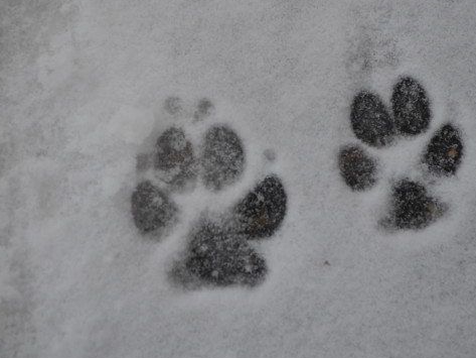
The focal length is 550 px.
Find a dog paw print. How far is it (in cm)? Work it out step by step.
Position in the image: (217, 223)
Endpoints: (175, 108), (248, 285)
Apparent size = √((248 - 175)² + (285 - 108)²) = 191 px
Actual size ≈ 8.9 cm
Depth = focal length × actual size / apparent size = 550 × 8.9 / 191 = 25.6 cm
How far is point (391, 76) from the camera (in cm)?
25.7
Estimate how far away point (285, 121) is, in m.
0.26
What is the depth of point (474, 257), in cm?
25.2
